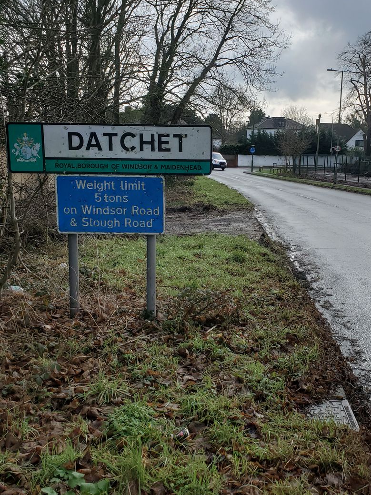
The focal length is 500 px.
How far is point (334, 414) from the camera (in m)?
3.846
